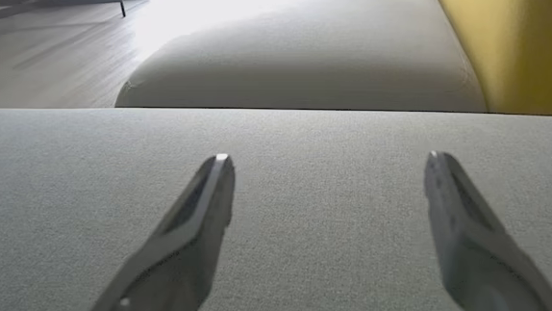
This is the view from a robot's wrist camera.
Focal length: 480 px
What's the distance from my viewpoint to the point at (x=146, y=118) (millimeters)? 505
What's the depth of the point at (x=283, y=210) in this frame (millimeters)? 340
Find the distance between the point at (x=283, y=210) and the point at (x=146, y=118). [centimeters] 22.7
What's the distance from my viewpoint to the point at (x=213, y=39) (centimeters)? 80.6
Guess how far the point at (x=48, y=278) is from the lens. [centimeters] 31.2
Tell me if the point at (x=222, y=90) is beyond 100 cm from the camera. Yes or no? no
